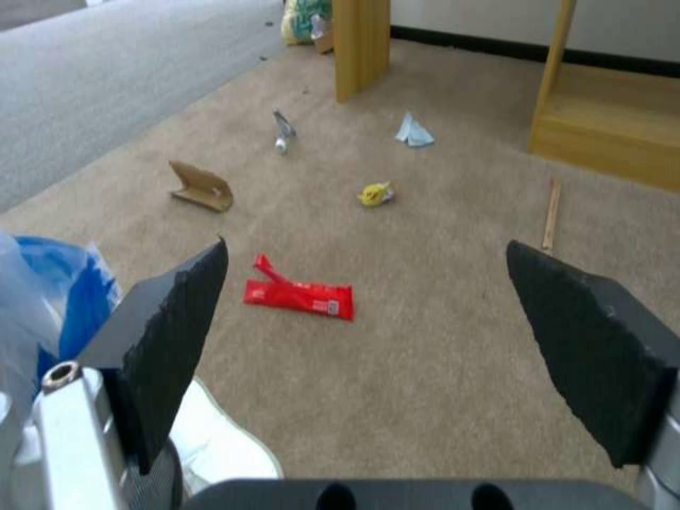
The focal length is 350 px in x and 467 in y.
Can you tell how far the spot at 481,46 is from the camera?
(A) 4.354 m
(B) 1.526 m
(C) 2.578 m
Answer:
B
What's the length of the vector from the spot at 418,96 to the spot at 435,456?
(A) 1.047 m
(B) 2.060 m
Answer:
A
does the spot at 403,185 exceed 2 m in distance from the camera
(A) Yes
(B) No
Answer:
B
